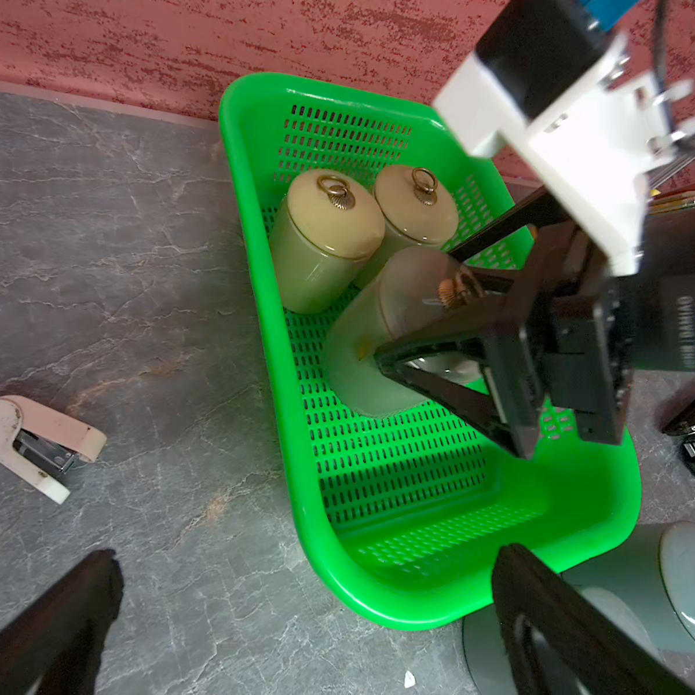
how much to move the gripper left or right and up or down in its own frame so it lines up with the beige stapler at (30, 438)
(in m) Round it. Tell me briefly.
Move 0.16 metres left and 0.06 metres down.
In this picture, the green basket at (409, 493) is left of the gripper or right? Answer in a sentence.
To bring the tool in line with the green basket at (409, 493), nudge it right.
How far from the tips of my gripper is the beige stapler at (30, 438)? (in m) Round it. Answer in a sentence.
The Euclidean distance from the gripper fingertips to the beige stapler at (30, 438) is 0.21 metres.
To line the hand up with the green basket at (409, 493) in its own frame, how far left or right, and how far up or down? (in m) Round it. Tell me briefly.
Move the gripper 0.08 metres right and 0.16 metres down.
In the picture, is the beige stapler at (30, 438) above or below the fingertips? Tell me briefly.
In the picture, the beige stapler at (30, 438) is above the fingertips.
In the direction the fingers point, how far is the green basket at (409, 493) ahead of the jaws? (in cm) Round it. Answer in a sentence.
Along the tool axis, the green basket at (409, 493) sits beyond the tool tip by 17 centimetres.
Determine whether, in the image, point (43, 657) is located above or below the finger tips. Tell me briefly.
Point (43, 657) appears below the finger tips in the image.
